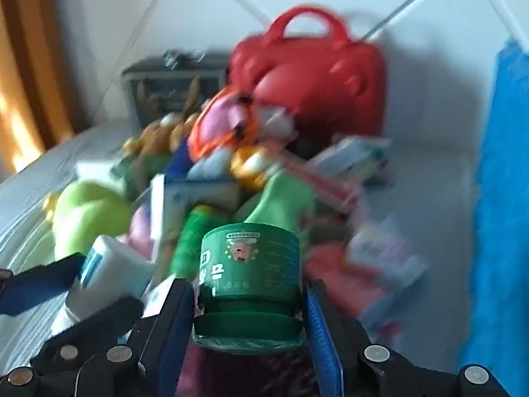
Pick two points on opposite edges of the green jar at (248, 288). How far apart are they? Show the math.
Real size ≈ 3.6 cm
Edge pixels: (198, 288), (301, 288)
Apparent size = 301 - 198 = 103 px
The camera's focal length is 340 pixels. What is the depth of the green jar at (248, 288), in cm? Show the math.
Distance = focal length × real size / apparent size = 340 × 3.6 / 103 = 11.9 cm
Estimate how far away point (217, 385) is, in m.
0.225
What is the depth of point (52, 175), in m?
0.730
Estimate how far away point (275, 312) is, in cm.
11.0
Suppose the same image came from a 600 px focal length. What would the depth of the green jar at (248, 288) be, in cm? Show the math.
Distance = focal length × real size / apparent size = 600 × 3.6 / 103 = 21.0 cm
